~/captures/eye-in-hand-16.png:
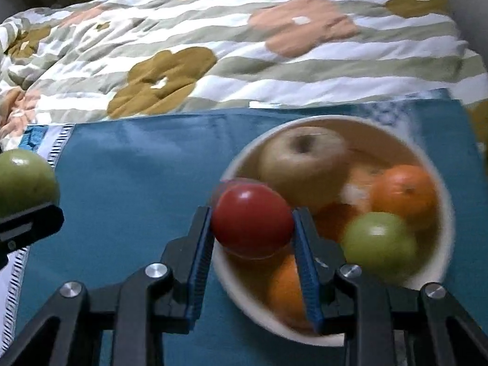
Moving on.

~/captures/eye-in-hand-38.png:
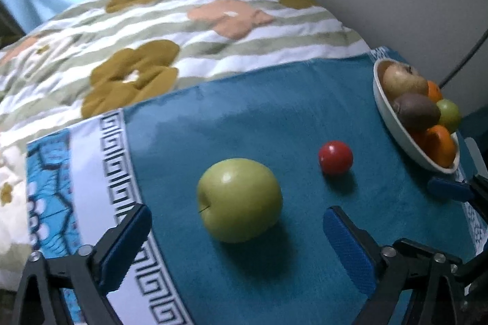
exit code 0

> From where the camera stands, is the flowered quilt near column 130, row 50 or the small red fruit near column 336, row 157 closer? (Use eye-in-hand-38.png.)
the small red fruit
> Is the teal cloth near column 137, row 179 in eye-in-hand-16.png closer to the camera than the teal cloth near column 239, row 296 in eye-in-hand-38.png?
no
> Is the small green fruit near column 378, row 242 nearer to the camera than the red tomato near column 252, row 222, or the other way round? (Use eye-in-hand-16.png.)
the red tomato
